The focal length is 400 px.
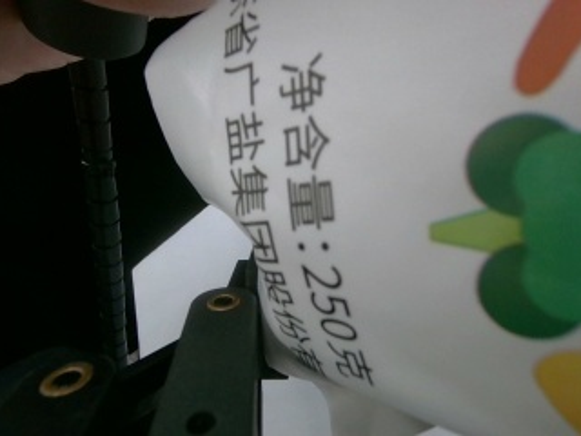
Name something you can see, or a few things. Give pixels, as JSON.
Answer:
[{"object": "bag", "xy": [443, 182]}]

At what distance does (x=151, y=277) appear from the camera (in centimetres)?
40.4

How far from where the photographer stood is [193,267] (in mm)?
370

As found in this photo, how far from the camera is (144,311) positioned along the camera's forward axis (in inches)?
14.38

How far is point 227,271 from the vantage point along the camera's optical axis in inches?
13.19

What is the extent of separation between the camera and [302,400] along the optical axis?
212 mm

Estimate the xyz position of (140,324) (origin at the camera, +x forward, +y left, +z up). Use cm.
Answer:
(35.5, 13.0, -9.3)

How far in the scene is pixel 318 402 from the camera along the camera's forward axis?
206 mm

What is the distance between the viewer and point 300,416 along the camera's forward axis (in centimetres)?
20.6

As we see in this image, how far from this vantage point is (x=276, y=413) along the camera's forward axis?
0.215m
